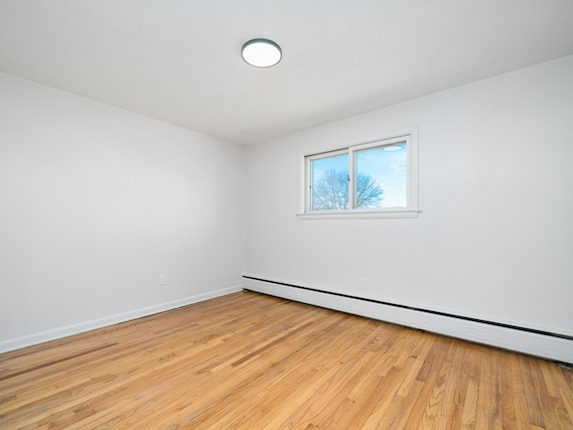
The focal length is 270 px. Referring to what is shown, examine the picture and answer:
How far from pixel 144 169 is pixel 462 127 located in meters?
3.53

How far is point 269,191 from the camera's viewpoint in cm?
427

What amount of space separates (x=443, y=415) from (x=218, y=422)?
128 cm

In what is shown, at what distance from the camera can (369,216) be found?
3192mm

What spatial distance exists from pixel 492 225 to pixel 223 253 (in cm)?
342

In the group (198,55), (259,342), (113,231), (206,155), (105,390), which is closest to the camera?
(105,390)

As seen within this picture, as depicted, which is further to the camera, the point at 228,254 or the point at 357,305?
the point at 228,254

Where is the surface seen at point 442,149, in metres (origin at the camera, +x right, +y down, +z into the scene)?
(1.56, -0.66, 2.72)

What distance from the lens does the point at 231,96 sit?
2.78 meters

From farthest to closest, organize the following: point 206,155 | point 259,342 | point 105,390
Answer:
point 206,155 > point 259,342 > point 105,390

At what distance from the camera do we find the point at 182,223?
3.68 m

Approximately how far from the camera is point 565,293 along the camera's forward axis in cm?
216

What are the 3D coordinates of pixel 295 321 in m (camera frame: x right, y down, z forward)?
(0.10, 1.21, 3.04)

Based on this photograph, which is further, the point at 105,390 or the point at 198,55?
the point at 198,55

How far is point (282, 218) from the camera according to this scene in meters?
4.08

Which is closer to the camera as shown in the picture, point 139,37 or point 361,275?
point 139,37

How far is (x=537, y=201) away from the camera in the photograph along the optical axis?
227 centimetres

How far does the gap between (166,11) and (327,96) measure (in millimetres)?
1665

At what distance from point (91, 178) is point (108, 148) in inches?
15.5

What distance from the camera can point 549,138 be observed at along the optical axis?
2237 mm

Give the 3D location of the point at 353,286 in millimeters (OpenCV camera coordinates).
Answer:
(819, 877, 3295)

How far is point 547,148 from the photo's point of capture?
2.24 metres

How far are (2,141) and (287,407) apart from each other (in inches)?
125
